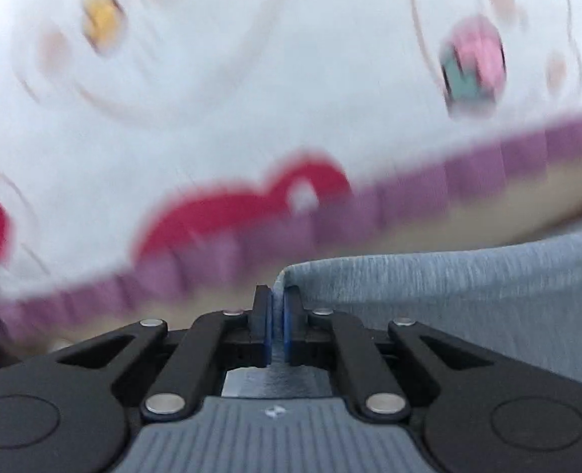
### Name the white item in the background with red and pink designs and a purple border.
a patterned cloth

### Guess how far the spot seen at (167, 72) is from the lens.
23.8 centimeters.

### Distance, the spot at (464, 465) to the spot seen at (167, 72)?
26.9 centimeters.

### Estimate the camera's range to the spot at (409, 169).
28.5 centimeters.

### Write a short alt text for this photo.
Gripper pinching grey-blue fabric near a patterned cloth

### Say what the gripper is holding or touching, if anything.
a grey-blue cloth

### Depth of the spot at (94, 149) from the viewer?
25.5 centimeters.

